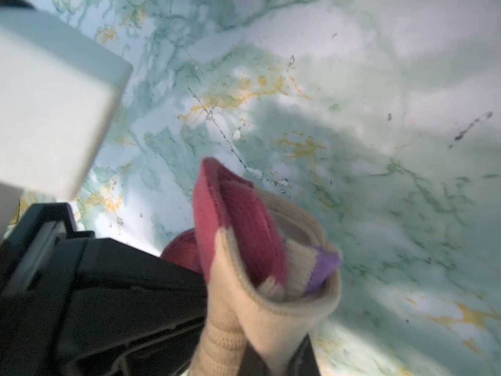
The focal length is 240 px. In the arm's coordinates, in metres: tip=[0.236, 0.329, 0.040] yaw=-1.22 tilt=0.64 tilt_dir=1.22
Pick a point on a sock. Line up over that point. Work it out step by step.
Sock: at (255, 250)
Where the gripper would land: (297, 294)
Offset right in the picture ≈ 0.008 m (measured parallel to the ground, though from here the point appears left of the landing spot)
Offset up in the picture ≈ 0.036 m
Picture right, in the arm's axes = (cos(yaw), sin(yaw)) = (cos(-1.22), sin(-1.22)) = (0.344, -0.939)
Picture up, in the arm's axes = (-sin(yaw), cos(yaw)) = (0.939, 0.344)
Move = offset right * picture right + offset up * picture up = 0.008 * (0.344, -0.939) + 0.036 * (0.939, 0.344) = (0.037, 0.005) m
New position = tip + move = (0.236, 0.329) + (0.037, 0.005) = (0.273, 0.334) m
Length of the move = sqrt(0.037^2 + 0.005^2) = 0.037 m
Already lined up (within 0.02 m)? 0.037 >= 0.02, so no
